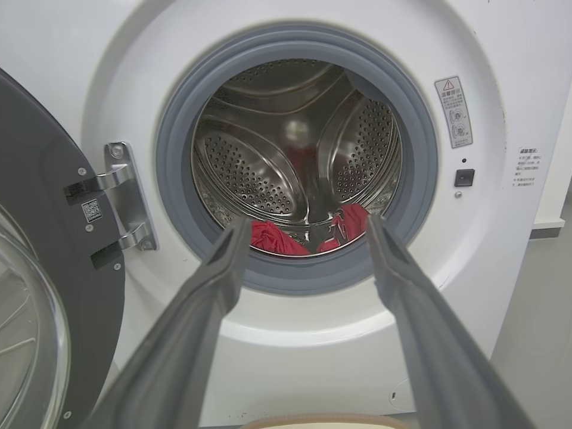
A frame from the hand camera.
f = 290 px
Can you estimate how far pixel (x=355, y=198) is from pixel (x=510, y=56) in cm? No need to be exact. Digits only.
52
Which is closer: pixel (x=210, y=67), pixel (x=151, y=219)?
pixel (x=210, y=67)
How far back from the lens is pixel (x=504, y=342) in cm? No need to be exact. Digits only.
65
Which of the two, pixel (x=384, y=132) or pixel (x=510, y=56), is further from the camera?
pixel (x=384, y=132)
